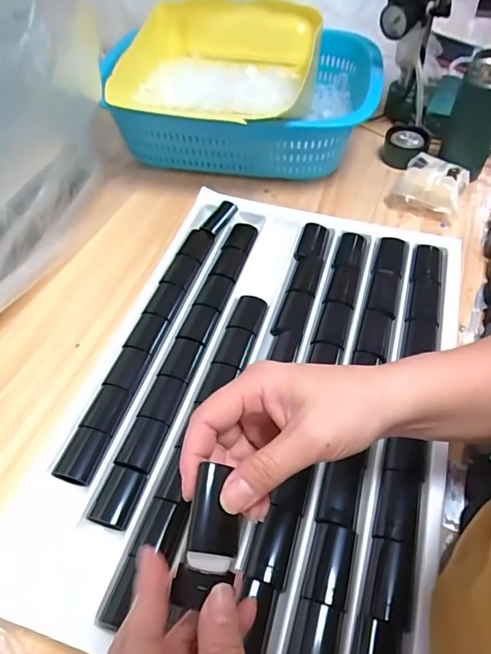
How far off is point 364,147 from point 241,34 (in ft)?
0.827

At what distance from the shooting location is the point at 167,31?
75.2 cm

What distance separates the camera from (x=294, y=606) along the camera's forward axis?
1.112 feet

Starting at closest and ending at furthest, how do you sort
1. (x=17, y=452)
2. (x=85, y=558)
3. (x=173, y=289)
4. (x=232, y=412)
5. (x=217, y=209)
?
(x=232, y=412) → (x=85, y=558) → (x=17, y=452) → (x=173, y=289) → (x=217, y=209)

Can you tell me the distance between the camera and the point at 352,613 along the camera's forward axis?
0.336m

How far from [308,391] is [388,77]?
28.80 inches

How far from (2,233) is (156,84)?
0.354m

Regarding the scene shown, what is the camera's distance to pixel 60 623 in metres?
0.331

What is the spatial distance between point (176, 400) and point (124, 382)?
0.055 metres

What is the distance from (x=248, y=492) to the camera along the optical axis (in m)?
0.252

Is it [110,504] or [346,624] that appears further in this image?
[110,504]

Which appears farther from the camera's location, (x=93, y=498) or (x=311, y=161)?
(x=311, y=161)

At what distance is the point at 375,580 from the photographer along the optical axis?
34.7cm

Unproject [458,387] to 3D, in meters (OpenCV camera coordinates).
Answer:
(0.131, 0.038, 0.289)

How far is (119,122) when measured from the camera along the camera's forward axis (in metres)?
0.662

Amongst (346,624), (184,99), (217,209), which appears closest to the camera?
(346,624)

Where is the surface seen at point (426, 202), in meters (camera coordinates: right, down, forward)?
(0.235, -0.160, 0.615)

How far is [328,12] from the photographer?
758 millimetres

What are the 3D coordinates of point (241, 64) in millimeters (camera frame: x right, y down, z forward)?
(-7, -414, 760)

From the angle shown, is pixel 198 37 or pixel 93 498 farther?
pixel 198 37

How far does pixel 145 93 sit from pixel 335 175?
1.012ft

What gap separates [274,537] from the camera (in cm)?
36.4

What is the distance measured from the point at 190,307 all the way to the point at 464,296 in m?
0.310
